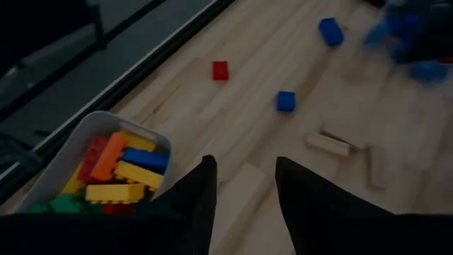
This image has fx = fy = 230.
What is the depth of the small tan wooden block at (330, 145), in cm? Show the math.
Actual span: about 7.5 cm
Opposite edges: (306, 137), (349, 151)
Apparent span = sqrt((349 - 306)^2 + (151 - 137)^2) = 45 px
Depth = focal length * actual span / apparent span = 230 * 7.5 / 45 = 38.3 cm
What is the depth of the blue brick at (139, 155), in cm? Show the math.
Actual span: about 6.4 cm
Opposite edges: (124, 150), (167, 165)
Apparent span = sqrt((167 - 124)^2 + (165 - 150)^2) = 46 px
Depth = focal length * actual span / apparent span = 230 * 6.4 / 46 = 32.0 cm
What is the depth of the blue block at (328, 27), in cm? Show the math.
Actual span: about 7.1 cm
Opposite edges: (324, 18), (338, 45)
Apparent span = sqrt((338 - 324)^2 + (45 - 18)^2) = 30 px
Depth = focal length * actual span / apparent span = 230 * 7.1 / 30 = 54.4 cm
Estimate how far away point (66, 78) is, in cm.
142.5
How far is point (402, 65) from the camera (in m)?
0.502
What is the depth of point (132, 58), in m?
1.516
